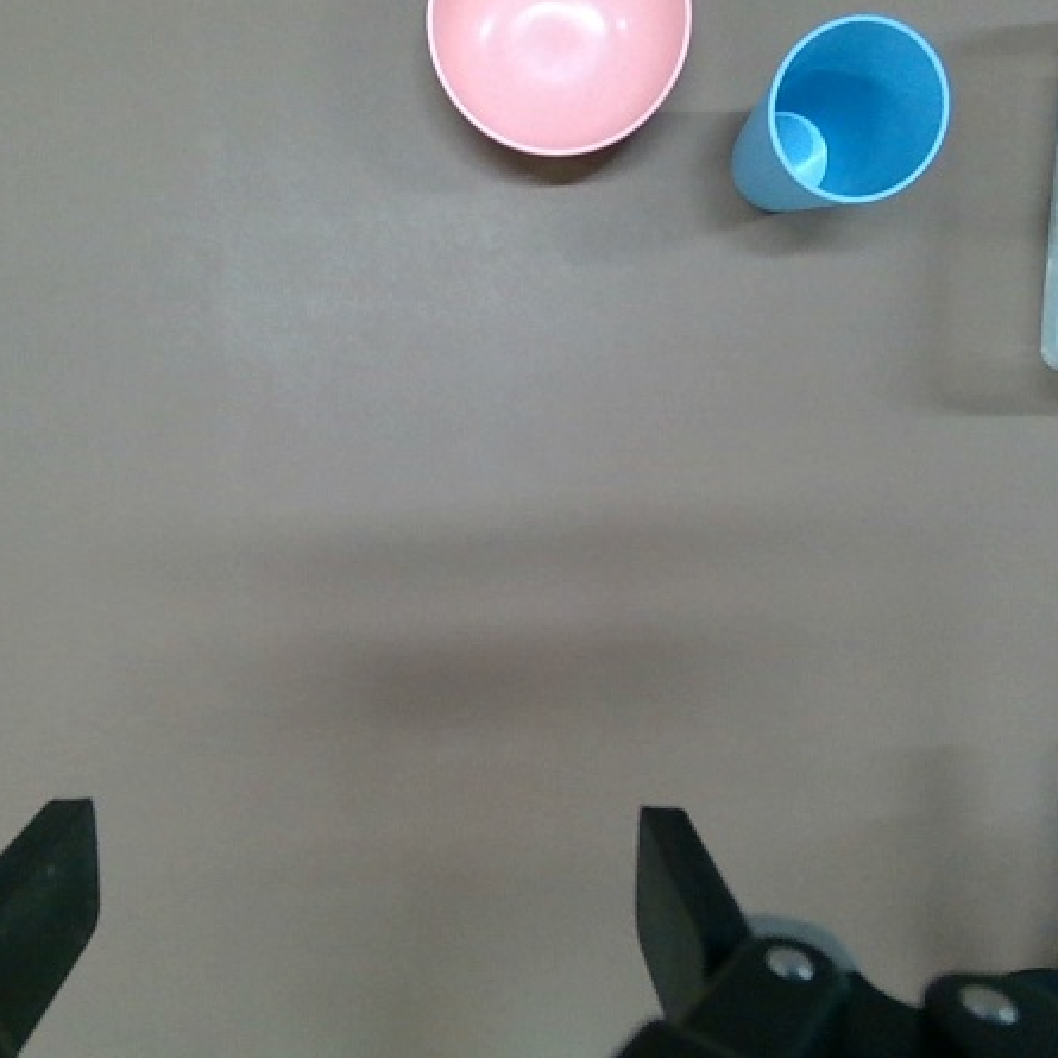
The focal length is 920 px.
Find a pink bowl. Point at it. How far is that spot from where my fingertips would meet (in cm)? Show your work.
Where the fingertips would meet: pixel (375, 826), depth ≈ 16.4 cm
Pink bowl: pixel (559, 17), depth ≈ 50.6 cm
Forward = object depth − fingertip depth = 50.6 − 16.4 = 34.2 cm
Right of the fingertips ≈ 7.9 cm
Down from the fingertips ≈ -32.2 cm
Straight-line distance = √(forward² + right² + down²) = √(34.2² + 7.9² + (-32.2)²) = 47.6 cm
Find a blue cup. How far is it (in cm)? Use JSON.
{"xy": [845, 129], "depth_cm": 49.7}
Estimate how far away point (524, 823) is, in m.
0.580
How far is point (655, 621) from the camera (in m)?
0.562
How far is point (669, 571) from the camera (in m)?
0.558
